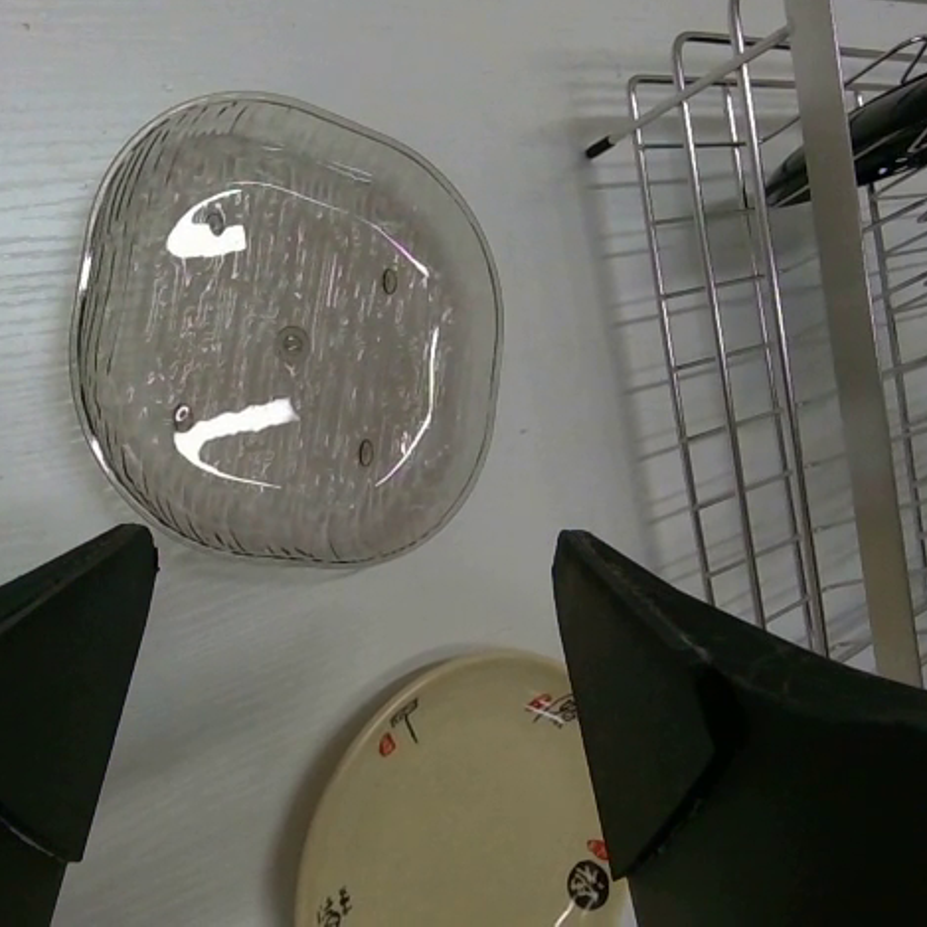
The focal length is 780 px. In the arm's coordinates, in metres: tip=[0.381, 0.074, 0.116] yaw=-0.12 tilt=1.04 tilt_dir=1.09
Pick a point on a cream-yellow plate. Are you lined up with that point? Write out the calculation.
Cream-yellow plate: at (455, 819)
Spot straight below the gripper: (197, 531)
Offset right in the picture ≈ 0.102 m
Offset up in the picture ≈ -0.110 m
Picture right, in the arm's axes = (cos(yaw), sin(yaw)) = (cos(-0.12), sin(-0.12)) = (0.993, -0.120)
Picture up, in the arm's axes = (-sin(yaw), cos(yaw)) = (0.120, 0.993)
Move = offset right × picture right + offset up × picture up = 0.102 × (0.993, -0.120) + (-0.110) × (0.120, 0.993) = (0.088, -0.121) m
New position = tip + move = (0.381, 0.074) + (0.088, -0.121) = (0.469, -0.047) m
Length of the move = √(0.088² + (-0.121)²) = 0.150 m
Lined up (within 0.02 m)? 0.150 ≥ 0.02, so no
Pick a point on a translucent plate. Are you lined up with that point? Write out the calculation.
Translucent plate: at (287, 325)
Spot straight below the gripper: (197, 531)
Offset right in the picture ≈ 0.032 m
Offset up in the picture ≈ 0.067 m
Picture right, in the arm's axes = (cos(yaw), sin(yaw)) = (cos(-0.12), sin(-0.12)) = (0.993, -0.120)
Picture up, in the arm's axes = (-sin(yaw), cos(yaw)) = (0.120, 0.993)
Move = offset right × picture right + offset up × picture up = 0.032 × (0.993, -0.120) + 0.067 × (0.120, 0.993) = (0.040, 0.063) m
New position = tip + move = (0.381, 0.074) + (0.040, 0.063) = (0.421, 0.137) m
Length of the move = √(0.040² + 0.063²) = 0.075 m
Lined up (within 0.02 m)? 0.075 ≥ 0.02, so no
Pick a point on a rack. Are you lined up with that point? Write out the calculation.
Rack: at (841, 333)
Spot straight below the gripper: (197, 531)
Offset right in the picture ≈ 0.176 m
Offset up in the picture ≈ 0.061 m
Picture right, in the arm's axes = (cos(yaw), sin(yaw)) = (cos(-0.12), sin(-0.12)) = (0.993, -0.120)
Picture up, in the arm's axes = (-sin(yaw), cos(yaw)) = (0.120, 0.993)
Move = offset right × picture right + offset up × picture up = 0.176 × (0.993, -0.120) + 0.061 × (0.120, 0.993) = (0.182, 0.039) m
New position = tip + move = (0.381, 0.074) + (0.182, 0.039) = (0.563, 0.113) m
Length of the move = √(0.182² + 0.039²) = 0.186 m
Lined up (within 0.02 m)? 0.186 ≥ 0.02, so no
